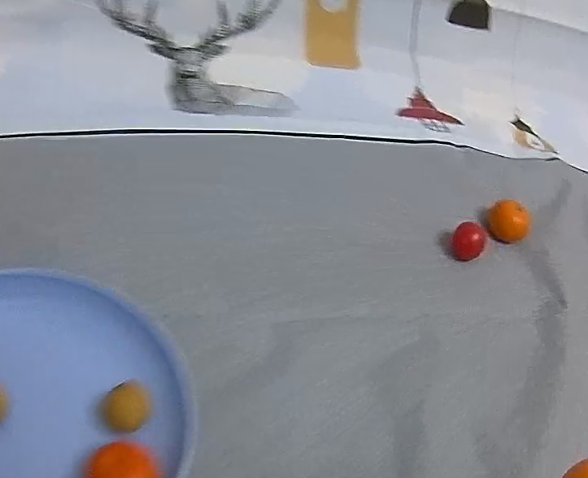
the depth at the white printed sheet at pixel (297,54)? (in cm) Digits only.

63.7

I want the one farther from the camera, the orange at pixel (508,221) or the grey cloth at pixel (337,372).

orange

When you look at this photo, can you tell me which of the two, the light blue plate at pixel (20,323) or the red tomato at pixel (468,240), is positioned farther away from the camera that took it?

red tomato

